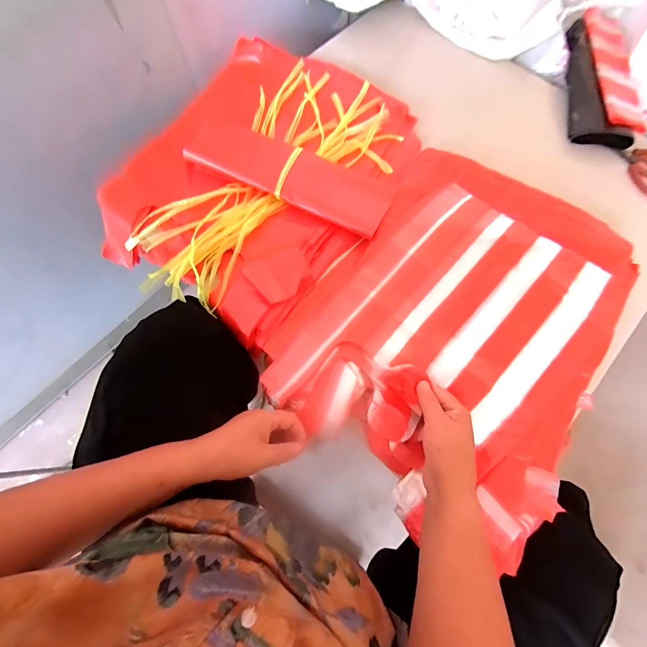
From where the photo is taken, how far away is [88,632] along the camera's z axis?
0.194 m

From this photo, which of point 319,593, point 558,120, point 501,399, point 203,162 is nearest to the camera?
point 319,593

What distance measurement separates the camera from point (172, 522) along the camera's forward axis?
1.058 ft

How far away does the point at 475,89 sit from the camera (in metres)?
0.739

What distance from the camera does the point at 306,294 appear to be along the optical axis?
544mm

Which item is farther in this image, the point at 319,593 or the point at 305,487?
the point at 305,487

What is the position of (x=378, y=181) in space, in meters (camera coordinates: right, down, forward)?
(0.096, -0.249, 0.599)

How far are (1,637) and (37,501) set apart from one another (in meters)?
0.155

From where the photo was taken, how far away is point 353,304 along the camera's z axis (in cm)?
48.5

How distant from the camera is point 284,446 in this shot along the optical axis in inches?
15.74

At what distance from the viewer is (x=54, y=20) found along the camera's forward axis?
47.9 centimetres

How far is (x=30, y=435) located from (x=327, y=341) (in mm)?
922

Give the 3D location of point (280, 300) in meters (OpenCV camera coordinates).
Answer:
(-0.066, -0.035, 0.525)

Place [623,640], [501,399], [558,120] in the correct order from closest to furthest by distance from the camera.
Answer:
[501,399], [558,120], [623,640]

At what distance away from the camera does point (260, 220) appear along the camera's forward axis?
0.556 metres

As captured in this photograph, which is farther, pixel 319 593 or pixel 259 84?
pixel 259 84

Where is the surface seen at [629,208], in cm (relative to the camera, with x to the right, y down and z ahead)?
(54.9, -20.7, 61.0)

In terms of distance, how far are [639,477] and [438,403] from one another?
2.929 feet

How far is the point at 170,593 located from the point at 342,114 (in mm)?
696

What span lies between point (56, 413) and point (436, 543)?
1012 millimetres

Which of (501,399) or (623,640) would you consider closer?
(501,399)

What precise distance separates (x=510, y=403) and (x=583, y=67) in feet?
2.283

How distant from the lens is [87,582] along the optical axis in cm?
20.3
